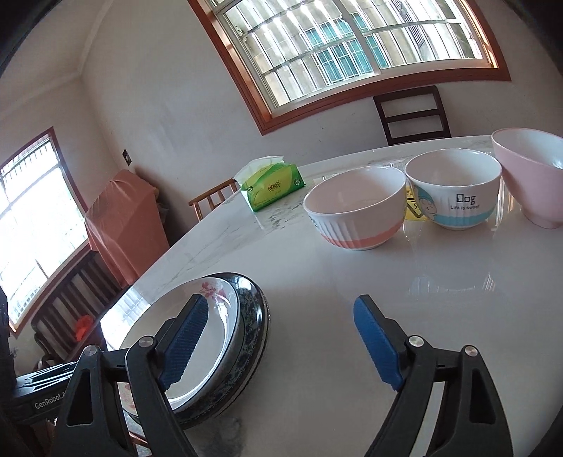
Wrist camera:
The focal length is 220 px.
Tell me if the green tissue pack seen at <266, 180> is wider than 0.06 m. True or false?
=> True
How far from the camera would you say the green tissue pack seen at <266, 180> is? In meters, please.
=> 0.458 m
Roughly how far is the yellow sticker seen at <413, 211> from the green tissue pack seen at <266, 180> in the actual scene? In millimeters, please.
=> 312 mm
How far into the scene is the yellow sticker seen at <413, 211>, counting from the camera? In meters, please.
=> 0.236 m
